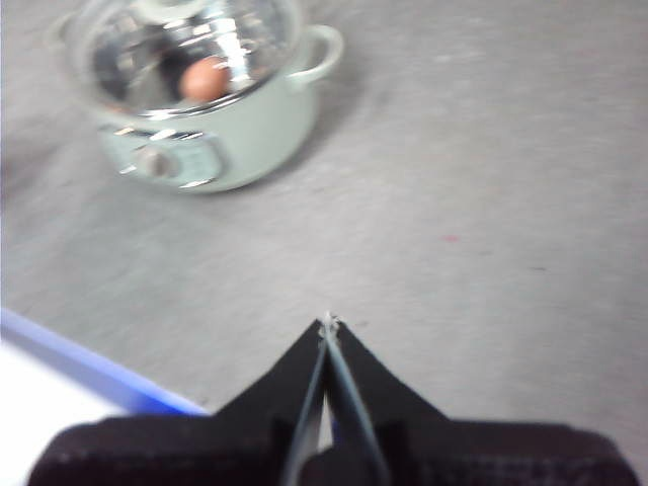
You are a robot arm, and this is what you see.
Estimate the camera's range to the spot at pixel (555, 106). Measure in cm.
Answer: 54.8 cm
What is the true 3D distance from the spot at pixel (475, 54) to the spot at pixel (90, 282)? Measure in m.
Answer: 0.536 m
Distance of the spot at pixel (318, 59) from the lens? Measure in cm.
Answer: 48.2 cm
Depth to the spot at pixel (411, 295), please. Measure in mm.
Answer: 451 mm
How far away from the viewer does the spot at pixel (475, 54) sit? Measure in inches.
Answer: 23.5 in
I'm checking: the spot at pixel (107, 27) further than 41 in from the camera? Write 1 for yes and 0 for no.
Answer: 0
